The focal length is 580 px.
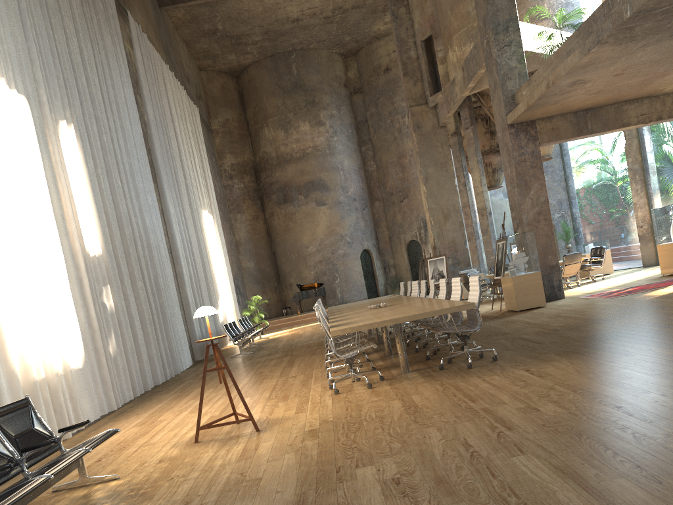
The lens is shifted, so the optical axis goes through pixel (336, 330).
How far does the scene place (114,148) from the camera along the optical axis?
35.6 ft

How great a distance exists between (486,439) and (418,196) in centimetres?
2303

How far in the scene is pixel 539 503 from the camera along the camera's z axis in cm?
281

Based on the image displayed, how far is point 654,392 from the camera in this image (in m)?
4.26

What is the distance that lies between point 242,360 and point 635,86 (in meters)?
9.66

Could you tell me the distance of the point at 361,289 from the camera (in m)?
26.1

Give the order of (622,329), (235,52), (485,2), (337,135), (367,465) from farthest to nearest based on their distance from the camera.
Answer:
(337,135)
(235,52)
(485,2)
(622,329)
(367,465)

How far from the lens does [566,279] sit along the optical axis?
629 inches

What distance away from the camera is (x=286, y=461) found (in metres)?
4.36

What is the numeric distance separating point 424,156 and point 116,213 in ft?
38.5

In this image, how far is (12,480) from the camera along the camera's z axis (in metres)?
5.56

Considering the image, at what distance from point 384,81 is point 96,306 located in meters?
21.1

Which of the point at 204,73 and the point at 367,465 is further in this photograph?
the point at 204,73

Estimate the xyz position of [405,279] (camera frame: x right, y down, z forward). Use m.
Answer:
(3.25, -2.38, 27.08)

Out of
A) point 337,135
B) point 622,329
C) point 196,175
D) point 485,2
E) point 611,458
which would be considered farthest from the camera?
point 337,135

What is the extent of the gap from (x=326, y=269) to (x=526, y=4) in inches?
529

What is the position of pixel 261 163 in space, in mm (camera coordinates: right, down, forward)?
(-3444, -7650, 26434)

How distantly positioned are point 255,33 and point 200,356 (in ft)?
48.9

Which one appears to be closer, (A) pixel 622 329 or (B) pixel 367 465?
(B) pixel 367 465

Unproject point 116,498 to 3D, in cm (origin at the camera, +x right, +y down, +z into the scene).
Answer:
(-164, 125, 430)

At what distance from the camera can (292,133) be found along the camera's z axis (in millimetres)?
25292

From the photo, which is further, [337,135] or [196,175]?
[337,135]

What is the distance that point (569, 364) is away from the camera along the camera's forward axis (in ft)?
19.0
